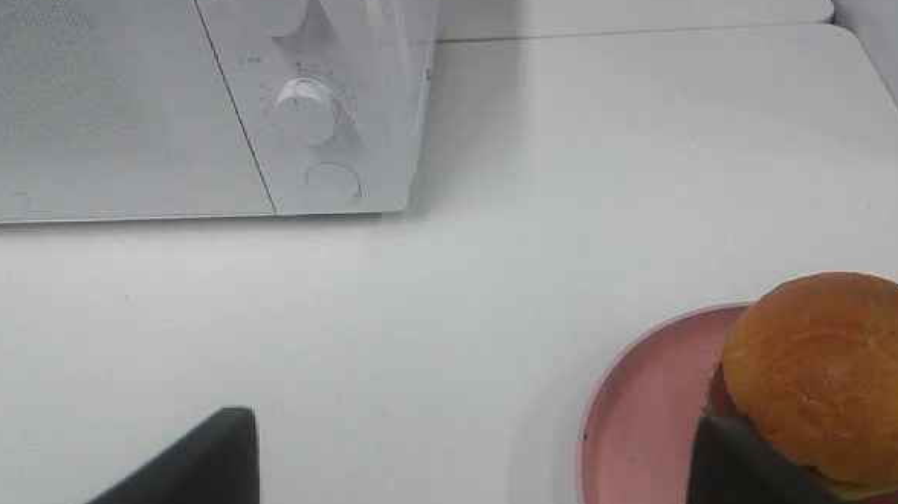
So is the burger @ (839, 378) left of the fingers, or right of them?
My answer: right.
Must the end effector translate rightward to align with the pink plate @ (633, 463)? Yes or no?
Yes
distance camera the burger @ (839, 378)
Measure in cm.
Its depth is about 29.3 cm.
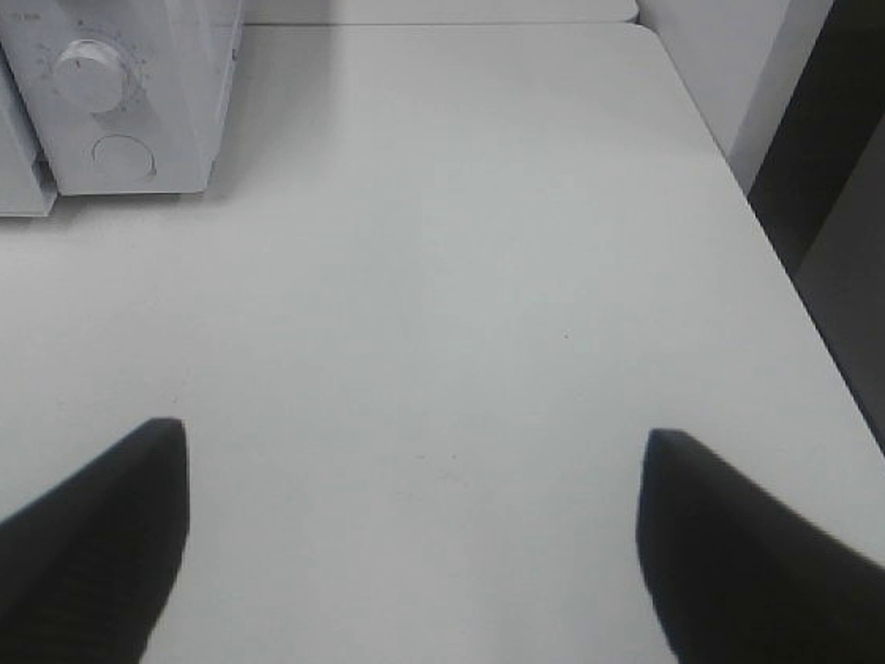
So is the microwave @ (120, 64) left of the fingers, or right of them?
My answer: left.
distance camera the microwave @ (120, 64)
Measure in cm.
Its depth is about 42.9 cm.
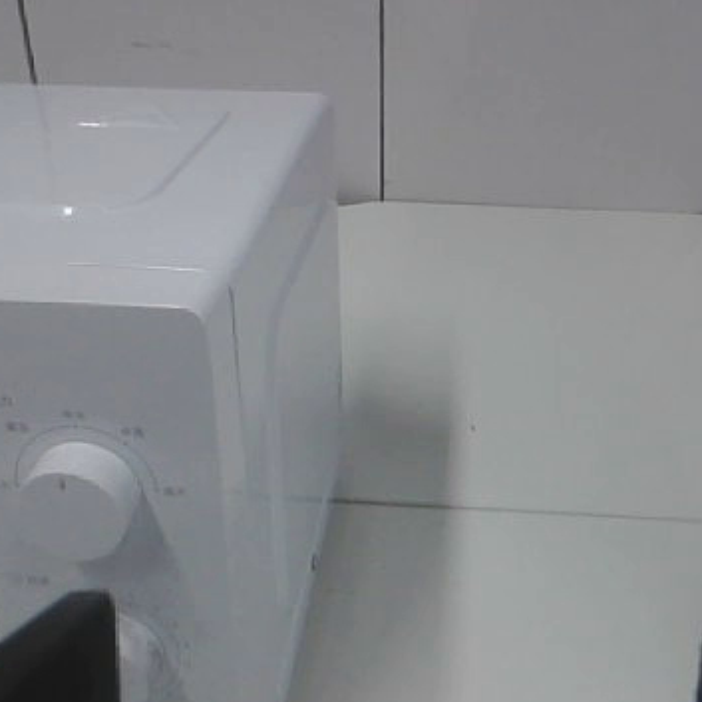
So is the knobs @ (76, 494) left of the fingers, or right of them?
My answer: left.
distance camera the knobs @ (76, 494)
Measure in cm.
Its depth is about 31.8 cm.
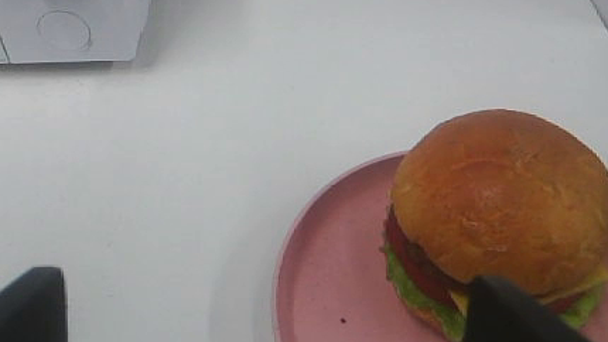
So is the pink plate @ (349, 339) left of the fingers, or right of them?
My answer: right.
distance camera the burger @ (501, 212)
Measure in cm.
Its depth is about 32.2 cm.
